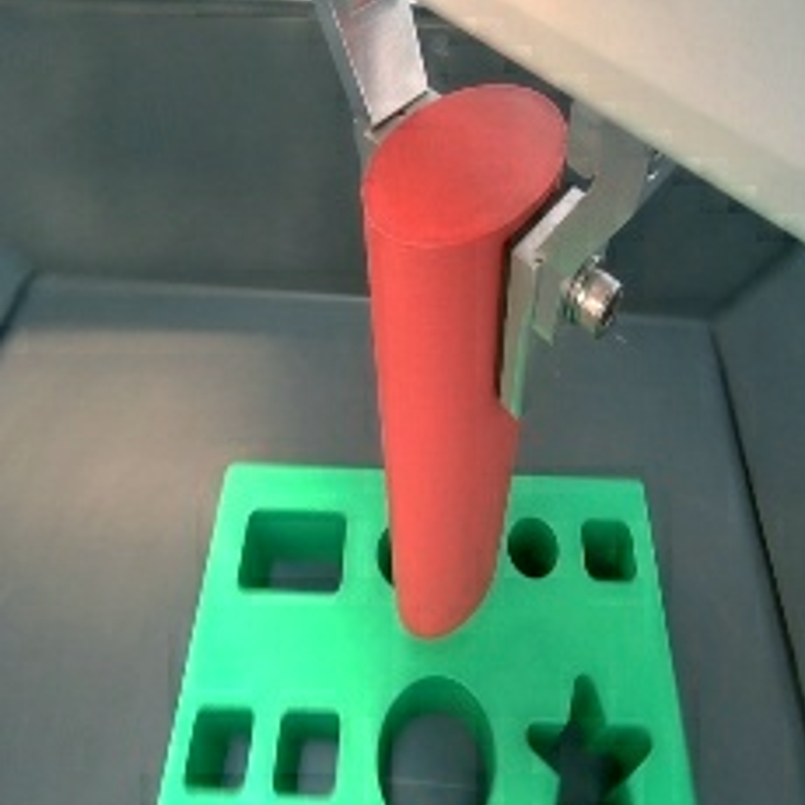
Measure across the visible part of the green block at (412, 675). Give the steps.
Physical size ≈ 23.1 cm
Edge pixels: (187, 675), (673, 675)
Apparent size = 673 − 187 = 486 px
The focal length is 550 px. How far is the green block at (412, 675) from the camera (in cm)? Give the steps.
Distance = focal length × physical size / apparent size = 550 × 23.1 / 486 = 26.1 cm
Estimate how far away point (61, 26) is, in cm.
32.3
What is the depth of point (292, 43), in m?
0.323
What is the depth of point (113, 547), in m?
0.334
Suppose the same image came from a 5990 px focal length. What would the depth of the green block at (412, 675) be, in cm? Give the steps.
Distance = focal length × physical size / apparent size = 5990 × 23.1 / 486 = 284.7 cm
